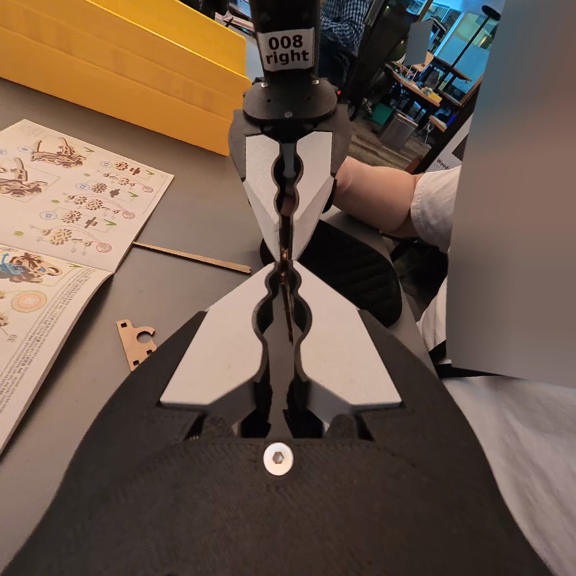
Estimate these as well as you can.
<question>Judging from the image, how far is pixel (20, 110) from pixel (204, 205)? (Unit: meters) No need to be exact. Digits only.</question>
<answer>0.20</answer>
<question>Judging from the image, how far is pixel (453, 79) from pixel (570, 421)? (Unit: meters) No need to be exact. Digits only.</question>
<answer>6.34</answer>
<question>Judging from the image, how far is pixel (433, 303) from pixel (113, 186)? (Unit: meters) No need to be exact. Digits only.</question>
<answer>0.41</answer>
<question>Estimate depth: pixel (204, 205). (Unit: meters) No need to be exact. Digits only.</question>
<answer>0.28</answer>
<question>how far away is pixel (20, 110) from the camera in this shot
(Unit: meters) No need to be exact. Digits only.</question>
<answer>0.25</answer>
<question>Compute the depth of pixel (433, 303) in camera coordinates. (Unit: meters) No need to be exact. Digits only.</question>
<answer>0.35</answer>
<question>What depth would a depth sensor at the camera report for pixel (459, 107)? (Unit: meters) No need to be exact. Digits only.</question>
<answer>4.05</answer>
